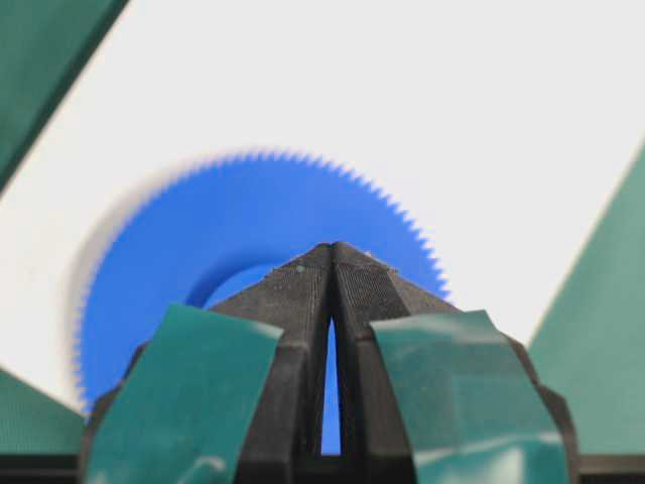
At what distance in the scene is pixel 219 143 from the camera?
25.7 cm

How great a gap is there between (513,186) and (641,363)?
109 millimetres

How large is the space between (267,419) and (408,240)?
19.9 cm

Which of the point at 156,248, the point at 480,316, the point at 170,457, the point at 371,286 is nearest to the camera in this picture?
the point at 170,457

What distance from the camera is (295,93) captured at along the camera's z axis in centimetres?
26.2

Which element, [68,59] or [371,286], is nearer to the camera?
[371,286]

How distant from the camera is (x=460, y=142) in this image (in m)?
0.267

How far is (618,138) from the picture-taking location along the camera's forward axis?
0.278 meters

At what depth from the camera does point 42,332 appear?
0.809 feet

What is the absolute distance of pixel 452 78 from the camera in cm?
26.9

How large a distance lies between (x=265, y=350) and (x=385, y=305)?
0.097 feet

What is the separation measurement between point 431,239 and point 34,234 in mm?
158

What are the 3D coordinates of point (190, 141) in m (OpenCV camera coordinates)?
(-0.048, -0.038, 0.256)

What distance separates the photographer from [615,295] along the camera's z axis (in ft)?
0.973

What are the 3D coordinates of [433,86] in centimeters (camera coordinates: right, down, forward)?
(5.1, -6.3, 26.8)

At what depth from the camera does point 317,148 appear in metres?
0.262

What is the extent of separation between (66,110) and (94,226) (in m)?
0.050

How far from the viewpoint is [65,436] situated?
24.8 cm

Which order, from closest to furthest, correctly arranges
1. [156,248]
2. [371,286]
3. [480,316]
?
[480,316] → [371,286] → [156,248]

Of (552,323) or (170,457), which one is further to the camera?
(552,323)

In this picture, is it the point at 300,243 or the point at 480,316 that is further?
the point at 300,243

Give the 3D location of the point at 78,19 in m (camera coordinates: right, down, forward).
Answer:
(-0.100, -0.094, 0.274)

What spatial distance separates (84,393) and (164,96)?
120mm
